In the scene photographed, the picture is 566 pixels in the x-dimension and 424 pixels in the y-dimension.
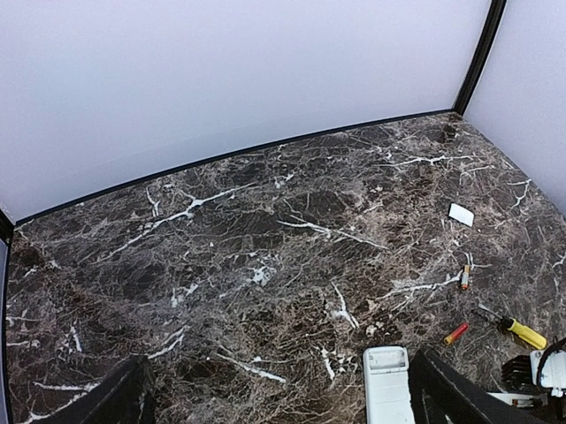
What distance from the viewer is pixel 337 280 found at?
393 mm

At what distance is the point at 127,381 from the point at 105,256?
383 millimetres

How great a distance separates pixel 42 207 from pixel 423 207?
0.70 m

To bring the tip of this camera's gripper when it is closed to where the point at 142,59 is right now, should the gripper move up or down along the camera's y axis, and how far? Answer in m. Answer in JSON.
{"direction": "up", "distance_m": 0.280}

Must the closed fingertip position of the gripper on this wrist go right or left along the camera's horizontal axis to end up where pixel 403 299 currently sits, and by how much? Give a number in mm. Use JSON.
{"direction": "right", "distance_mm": 172}

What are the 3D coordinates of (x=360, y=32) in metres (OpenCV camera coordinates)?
(0.161, -0.344, 0.491)

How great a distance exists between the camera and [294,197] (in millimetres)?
487

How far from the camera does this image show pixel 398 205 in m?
0.49

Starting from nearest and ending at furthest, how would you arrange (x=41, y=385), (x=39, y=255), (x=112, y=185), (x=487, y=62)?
1. (x=41, y=385)
2. (x=39, y=255)
3. (x=112, y=185)
4. (x=487, y=62)

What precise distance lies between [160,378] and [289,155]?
1.385 feet

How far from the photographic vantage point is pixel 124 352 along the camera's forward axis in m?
0.31

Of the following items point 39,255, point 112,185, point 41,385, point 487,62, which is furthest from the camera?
point 487,62

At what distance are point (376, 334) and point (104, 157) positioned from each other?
502mm

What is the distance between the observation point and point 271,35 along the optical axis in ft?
1.43

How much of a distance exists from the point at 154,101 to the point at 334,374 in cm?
46.6

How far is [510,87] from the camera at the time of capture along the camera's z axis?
60.4 cm

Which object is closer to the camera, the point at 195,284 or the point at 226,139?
the point at 195,284

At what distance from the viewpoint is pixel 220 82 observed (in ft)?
1.52

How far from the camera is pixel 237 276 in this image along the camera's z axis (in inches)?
15.38

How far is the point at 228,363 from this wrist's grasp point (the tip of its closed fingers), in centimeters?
25.9

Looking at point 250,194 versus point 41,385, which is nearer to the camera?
point 41,385

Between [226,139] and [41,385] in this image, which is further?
[226,139]

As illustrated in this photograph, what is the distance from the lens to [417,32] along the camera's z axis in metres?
0.53

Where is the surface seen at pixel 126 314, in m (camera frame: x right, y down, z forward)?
(-0.192, 0.130, 0.345)

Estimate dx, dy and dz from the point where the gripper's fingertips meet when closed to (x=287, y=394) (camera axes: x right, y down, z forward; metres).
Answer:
(0.011, 0.148, 0.204)

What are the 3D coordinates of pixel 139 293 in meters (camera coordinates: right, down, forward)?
(-0.180, 0.107, 0.365)

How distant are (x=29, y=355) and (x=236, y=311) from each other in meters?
0.30
